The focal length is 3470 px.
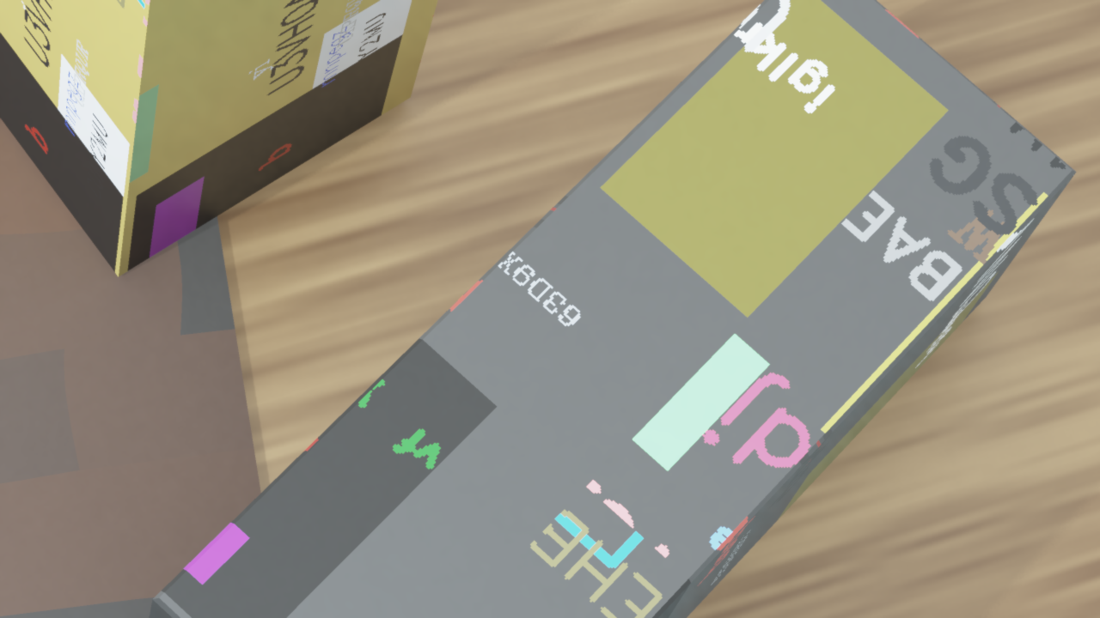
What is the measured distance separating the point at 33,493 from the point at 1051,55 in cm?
24.3

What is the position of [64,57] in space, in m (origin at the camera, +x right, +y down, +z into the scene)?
(-0.091, -0.047, 0.651)

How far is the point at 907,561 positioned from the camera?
2.328 ft

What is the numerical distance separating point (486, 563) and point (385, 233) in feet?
0.38

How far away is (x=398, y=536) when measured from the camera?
62.3 cm

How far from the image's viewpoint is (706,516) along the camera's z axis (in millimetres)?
634

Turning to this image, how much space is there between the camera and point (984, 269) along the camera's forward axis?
0.66 metres

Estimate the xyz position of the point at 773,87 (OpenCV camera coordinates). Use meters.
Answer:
(0.043, -0.043, 0.669)

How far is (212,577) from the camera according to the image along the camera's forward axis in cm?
61.4

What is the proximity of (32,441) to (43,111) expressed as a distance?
0.07m

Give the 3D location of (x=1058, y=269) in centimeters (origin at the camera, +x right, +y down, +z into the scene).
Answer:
(10.8, -0.9, 74.0)

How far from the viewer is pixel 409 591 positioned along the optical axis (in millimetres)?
619

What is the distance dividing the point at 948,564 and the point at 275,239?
153 mm

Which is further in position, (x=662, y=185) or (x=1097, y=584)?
(x=1097, y=584)

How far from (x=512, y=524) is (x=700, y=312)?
0.184ft

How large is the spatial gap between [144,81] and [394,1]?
0.225 feet

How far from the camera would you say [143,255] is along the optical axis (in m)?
0.70

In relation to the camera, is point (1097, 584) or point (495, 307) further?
point (1097, 584)

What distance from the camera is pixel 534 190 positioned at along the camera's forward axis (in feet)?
2.39

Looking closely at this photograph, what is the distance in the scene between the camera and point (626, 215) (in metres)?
0.65

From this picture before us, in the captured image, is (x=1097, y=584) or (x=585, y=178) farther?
(x=1097, y=584)
